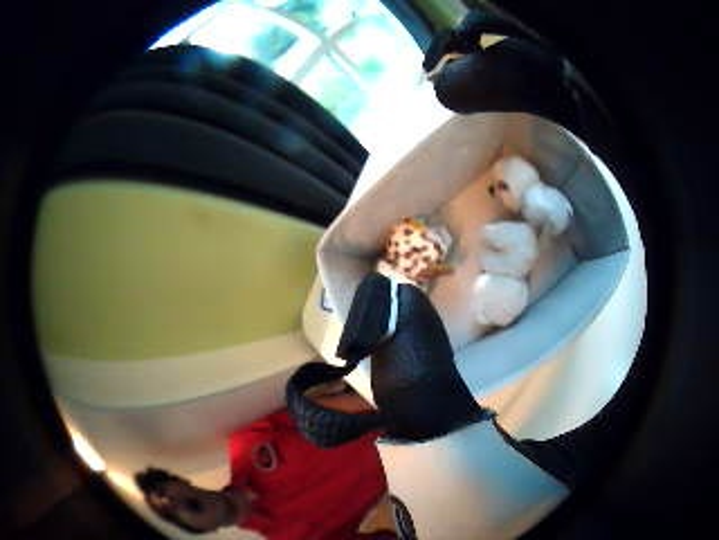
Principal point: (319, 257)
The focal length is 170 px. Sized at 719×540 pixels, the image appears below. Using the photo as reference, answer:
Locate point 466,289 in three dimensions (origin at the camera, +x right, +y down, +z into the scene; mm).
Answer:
(235, 49, 224)

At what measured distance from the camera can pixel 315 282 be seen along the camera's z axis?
20.46 inches

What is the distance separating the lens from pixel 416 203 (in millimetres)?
235

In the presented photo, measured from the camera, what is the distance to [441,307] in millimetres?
246

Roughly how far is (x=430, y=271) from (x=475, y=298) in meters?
0.09

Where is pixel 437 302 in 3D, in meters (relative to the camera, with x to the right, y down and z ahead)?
(0.197, 0.074, 0.252)

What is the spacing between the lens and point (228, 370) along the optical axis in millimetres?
333

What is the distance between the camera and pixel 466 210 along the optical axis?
0.23m

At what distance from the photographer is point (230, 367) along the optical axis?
0.34 m

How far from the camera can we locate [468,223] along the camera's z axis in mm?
231

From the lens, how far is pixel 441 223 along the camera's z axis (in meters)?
0.26

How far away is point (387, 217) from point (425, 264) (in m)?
0.09

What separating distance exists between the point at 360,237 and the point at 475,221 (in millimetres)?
202

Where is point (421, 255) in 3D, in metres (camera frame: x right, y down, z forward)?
(0.148, -0.004, 0.231)

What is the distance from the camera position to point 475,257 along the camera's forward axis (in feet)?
0.72
